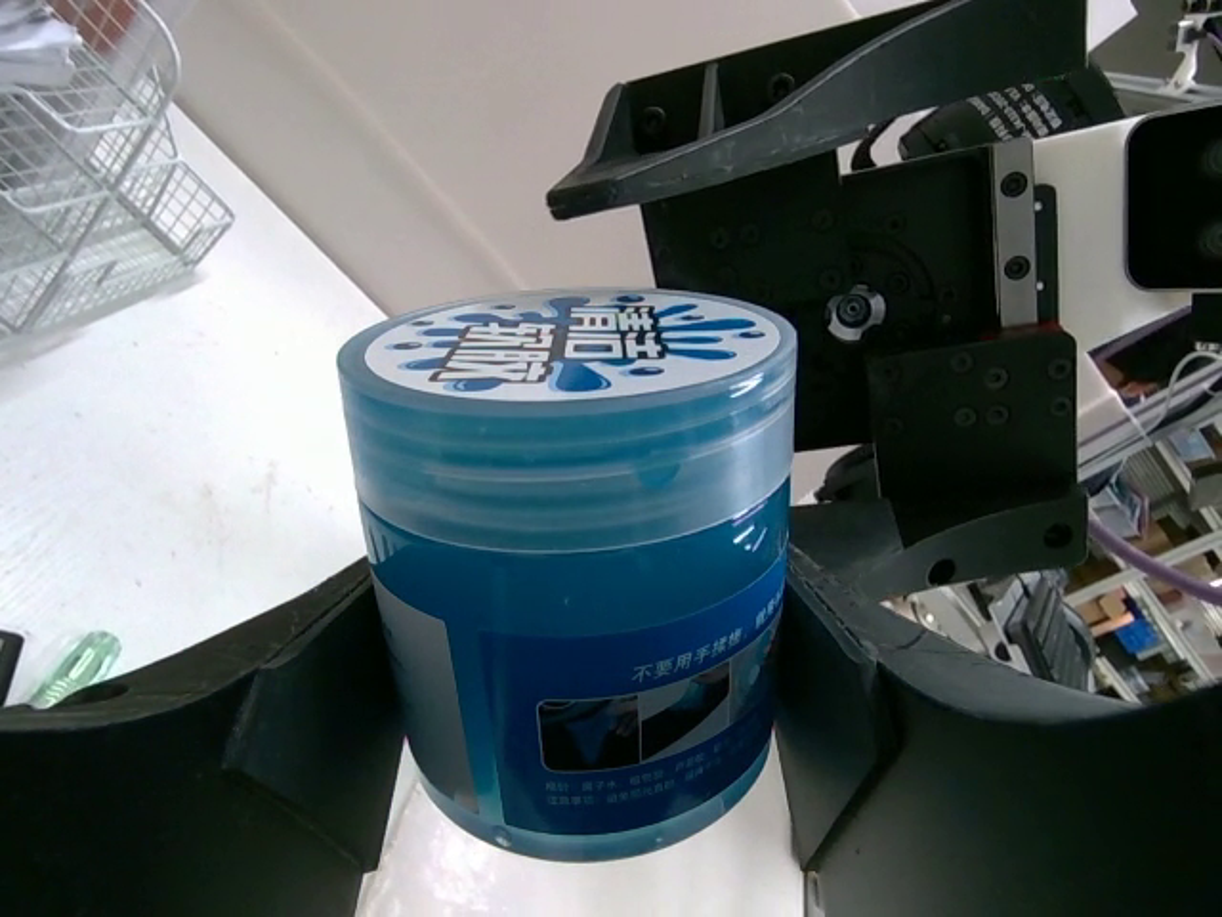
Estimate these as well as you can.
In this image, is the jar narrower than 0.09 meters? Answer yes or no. Yes
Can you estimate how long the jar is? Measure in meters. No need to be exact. 0.09
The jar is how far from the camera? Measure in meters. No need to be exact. 0.09
